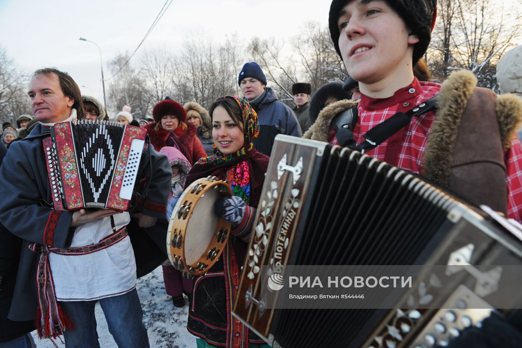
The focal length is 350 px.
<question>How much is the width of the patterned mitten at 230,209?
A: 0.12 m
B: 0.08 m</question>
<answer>A</answer>
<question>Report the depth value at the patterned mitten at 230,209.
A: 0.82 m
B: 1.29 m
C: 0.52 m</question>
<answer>B</answer>
